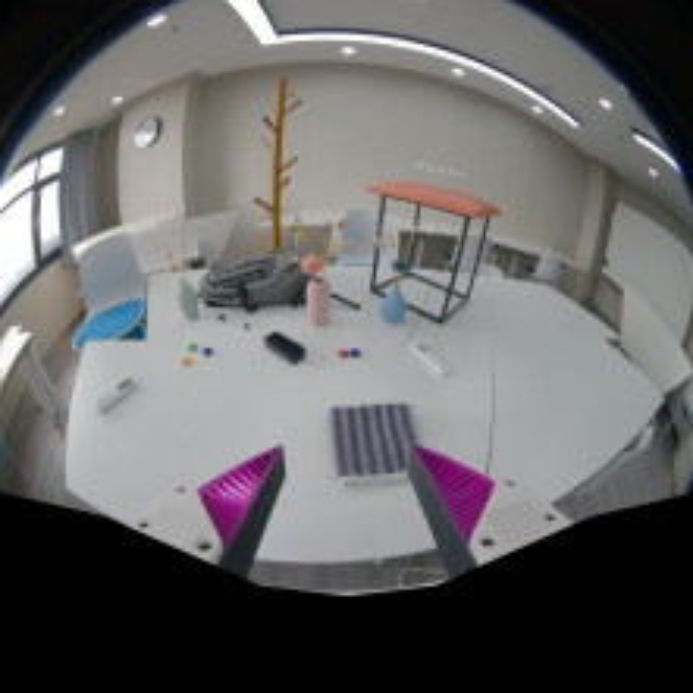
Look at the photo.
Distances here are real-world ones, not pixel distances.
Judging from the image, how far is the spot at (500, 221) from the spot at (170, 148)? As the crow flies, the spot at (500, 221) to the spot at (170, 148) is 12.4 ft.
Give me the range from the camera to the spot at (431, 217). Seen from the camera, the spot at (431, 217) lies at a depth of 9.1 ft.
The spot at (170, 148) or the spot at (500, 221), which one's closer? Between the spot at (500, 221) and the spot at (170, 148), the one more in the foreground is the spot at (170, 148).
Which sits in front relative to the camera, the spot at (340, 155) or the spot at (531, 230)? The spot at (340, 155) and the spot at (531, 230) differ in depth, and the closer of them is the spot at (340, 155).
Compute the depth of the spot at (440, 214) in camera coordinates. The spot at (440, 214) lies at roughly 9.0 ft from the camera.
